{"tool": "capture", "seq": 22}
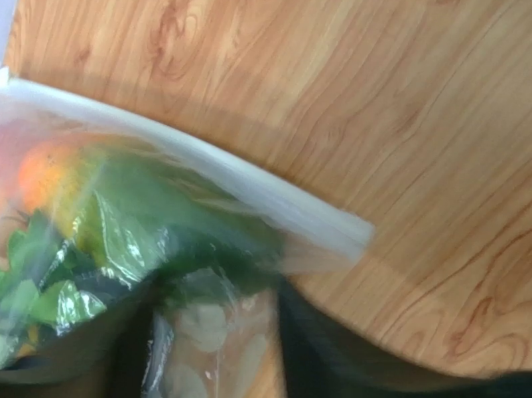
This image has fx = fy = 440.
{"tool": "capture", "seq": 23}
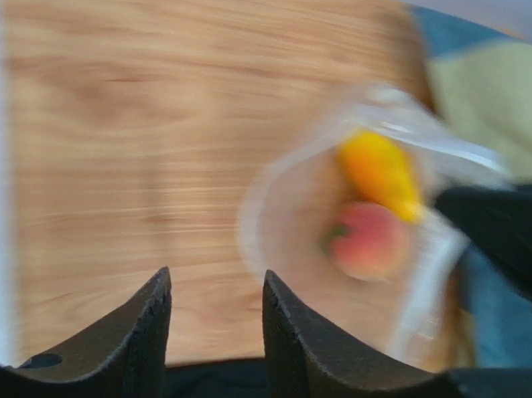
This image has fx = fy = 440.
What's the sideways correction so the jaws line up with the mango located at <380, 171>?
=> 16.0 cm to the right
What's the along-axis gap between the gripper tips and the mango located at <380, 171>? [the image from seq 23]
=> approx. 23.9 cm
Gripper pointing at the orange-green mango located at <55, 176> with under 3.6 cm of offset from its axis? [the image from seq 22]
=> no
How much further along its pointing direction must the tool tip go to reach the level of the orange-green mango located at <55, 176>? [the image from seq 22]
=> approx. 4.7 cm
